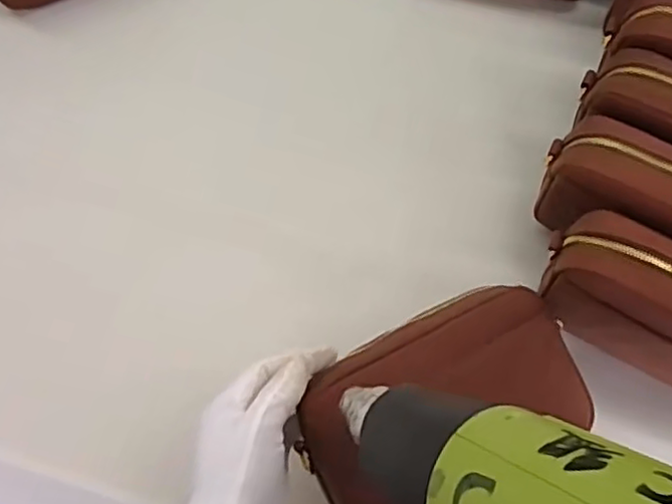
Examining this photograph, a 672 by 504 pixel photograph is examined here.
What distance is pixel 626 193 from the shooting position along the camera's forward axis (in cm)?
47.2

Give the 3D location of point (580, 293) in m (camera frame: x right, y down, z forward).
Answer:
(0.175, 0.029, 0.456)

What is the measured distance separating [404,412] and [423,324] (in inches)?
5.55

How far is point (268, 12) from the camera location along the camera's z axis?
697mm

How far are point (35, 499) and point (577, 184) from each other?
47.1 centimetres

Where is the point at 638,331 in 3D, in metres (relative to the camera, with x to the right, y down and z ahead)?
(0.215, 0.056, 0.450)

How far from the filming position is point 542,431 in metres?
0.252

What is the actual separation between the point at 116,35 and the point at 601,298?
53.2cm

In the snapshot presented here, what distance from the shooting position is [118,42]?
68.2 centimetres

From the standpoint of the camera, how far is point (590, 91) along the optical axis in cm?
50.6

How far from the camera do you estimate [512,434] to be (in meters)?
0.255

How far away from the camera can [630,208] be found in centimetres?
47.4

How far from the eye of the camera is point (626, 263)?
433 millimetres

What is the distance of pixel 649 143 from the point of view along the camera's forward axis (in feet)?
1.549

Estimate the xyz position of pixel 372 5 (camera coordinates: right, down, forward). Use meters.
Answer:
(0.041, -0.266, 0.694)
